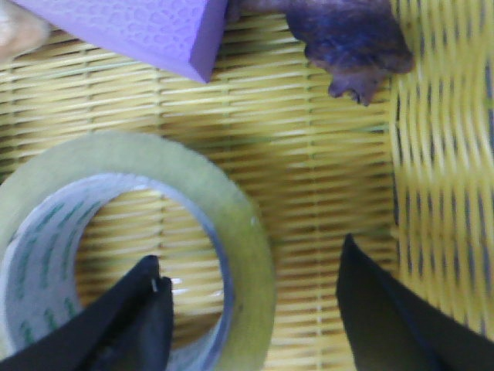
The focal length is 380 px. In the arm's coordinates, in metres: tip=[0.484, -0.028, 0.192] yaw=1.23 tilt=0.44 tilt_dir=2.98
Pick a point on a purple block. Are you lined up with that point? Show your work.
Purple block: pixel (174, 35)
Going straight down, the gripper lands at: (257, 273)
Error right in the picture ≈ -0.023 m
Error up in the picture ≈ 0.078 m
Picture right, in the arm's axes = (cos(yaw), sin(yaw)) = (cos(1.23), sin(1.23)) = (0.334, 0.942)
Picture up, in the arm's axes = (-sin(yaw), cos(yaw)) = (-0.942, 0.334)
Move = error right * picture right + error up * picture up = -0.023 * (0.334, 0.942) + 0.078 * (-0.942, 0.334) = (-0.081, 0.004) m
Goal = tip + move = (0.484, -0.028) + (-0.081, 0.004) = (0.403, -0.024) m
Length of the move = sqrt((-0.081)^2 + 0.004^2) = 0.081 m
Lined up (within 0.02 m)? 0.081 >= 0.02, so no
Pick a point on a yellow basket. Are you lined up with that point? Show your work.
Yellow basket: pixel (325, 164)
Going straight down, the gripper lands at: (257, 273)
Error right in the picture ≈ 0.030 m
Error up in the picture ≈ 0.041 m
Picture right, in the arm's axes = (cos(yaw), sin(yaw)) = (cos(1.23), sin(1.23)) = (0.334, 0.942)
Picture up, in the arm's axes = (-sin(yaw), cos(yaw)) = (-0.942, 0.334)
Move = error right * picture right + error up * picture up = 0.030 * (0.334, 0.942) + 0.041 * (-0.942, 0.334) = (-0.029, 0.042) m
Goal = tip + move = (0.484, -0.028) + (-0.029, 0.042) = (0.455, 0.014) m
Length of the move = sqrt((-0.029)^2 + 0.042^2) = 0.051 m
Lined up (within 0.02 m)? 0.051 >= 0.02, so no
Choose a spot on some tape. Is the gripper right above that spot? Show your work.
Tape: pixel (50, 199)
Going straight down, the gripper lands at: (257, 273)
Error right in the picture ≈ -0.071 m
Error up in the picture ≈ 0.027 m
Picture right, in the arm's axes = (cos(yaw), sin(yaw)) = (cos(1.23), sin(1.23)) = (0.334, 0.942)
Picture up, in the arm's axes = (-sin(yaw), cos(yaw)) = (-0.942, 0.334)
Move = error right * picture right + error up * picture up = -0.071 * (0.334, 0.942) + 0.027 * (-0.942, 0.334) = (-0.049, -0.058) m
Goal = tip + move = (0.484, -0.028) + (-0.049, -0.058) = (0.435, -0.086) m
Length of the move = sqrt((-0.049)^2 + (-0.058)^2) = 0.076 m
Lined up (within 0.02 m)? 0.076 >= 0.02, so no
